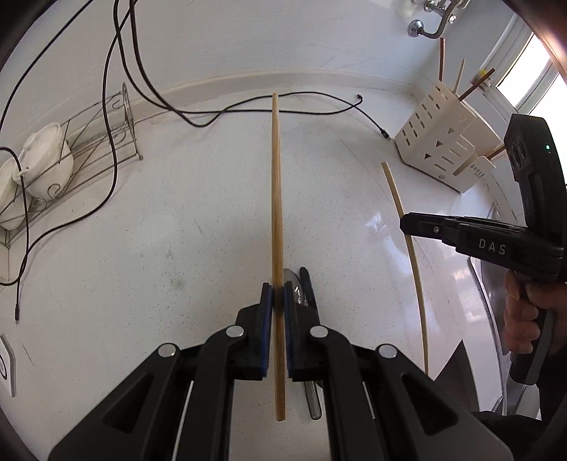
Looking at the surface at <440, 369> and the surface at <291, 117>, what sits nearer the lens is the surface at <440, 369>.
